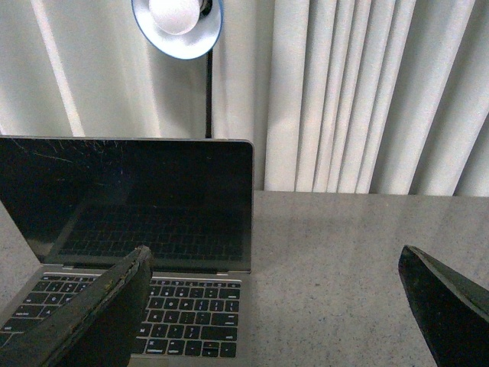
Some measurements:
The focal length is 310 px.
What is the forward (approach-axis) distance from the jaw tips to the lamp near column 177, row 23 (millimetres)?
330 millimetres.

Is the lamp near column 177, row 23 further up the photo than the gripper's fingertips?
Yes.

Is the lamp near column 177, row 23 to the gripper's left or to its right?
Left.

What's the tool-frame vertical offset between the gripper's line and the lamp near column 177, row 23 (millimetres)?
59 millimetres up.

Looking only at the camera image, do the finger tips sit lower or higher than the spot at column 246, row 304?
Higher.

